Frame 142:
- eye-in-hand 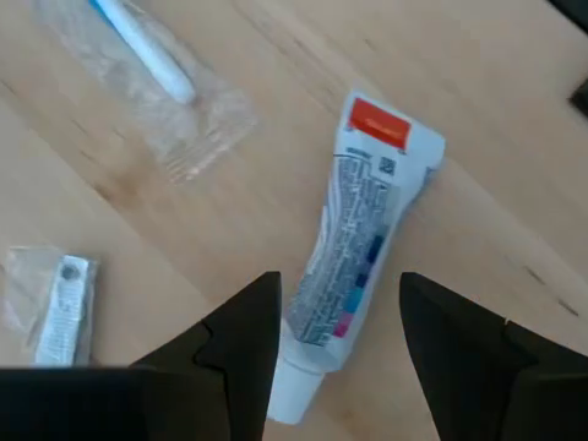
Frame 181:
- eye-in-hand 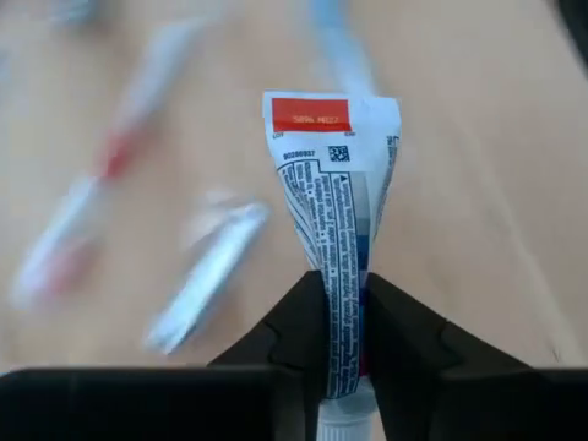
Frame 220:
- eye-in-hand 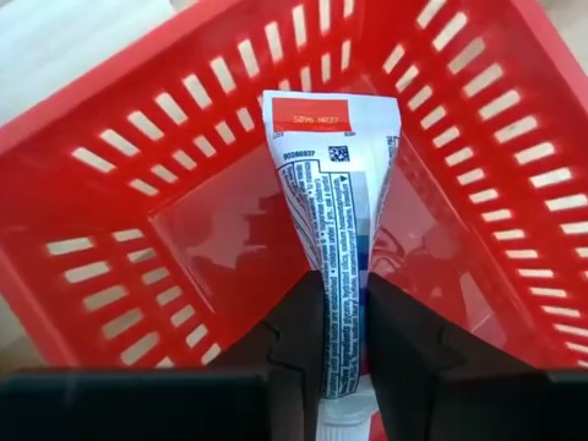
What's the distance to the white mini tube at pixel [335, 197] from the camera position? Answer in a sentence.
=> The depth is 91mm.
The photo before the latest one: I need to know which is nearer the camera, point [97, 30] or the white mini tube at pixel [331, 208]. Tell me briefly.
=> The white mini tube at pixel [331, 208].
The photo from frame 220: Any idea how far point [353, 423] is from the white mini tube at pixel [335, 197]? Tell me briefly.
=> ~58mm
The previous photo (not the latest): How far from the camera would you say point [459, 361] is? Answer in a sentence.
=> Point [459, 361] sits about 58mm away.
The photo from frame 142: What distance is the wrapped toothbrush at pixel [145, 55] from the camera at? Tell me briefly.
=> Approximately 137mm.
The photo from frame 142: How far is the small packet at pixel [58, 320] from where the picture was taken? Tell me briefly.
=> About 144mm from the camera.
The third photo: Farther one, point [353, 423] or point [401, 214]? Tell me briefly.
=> Farther: point [401, 214]
